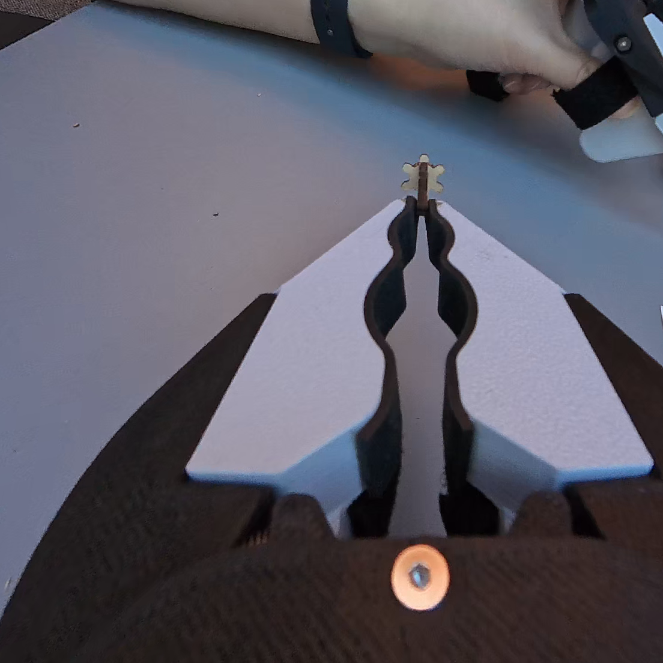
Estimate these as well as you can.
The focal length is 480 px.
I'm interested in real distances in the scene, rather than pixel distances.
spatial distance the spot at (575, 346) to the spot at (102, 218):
19.2 centimetres.
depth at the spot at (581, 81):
19.4 centimetres.
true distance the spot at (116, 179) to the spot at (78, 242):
3.5 centimetres.
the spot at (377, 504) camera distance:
16.4 centimetres.
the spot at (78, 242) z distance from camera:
20.5 centimetres.
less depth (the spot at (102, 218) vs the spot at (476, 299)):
The spot at (476, 299).
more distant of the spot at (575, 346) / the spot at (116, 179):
The spot at (116, 179).
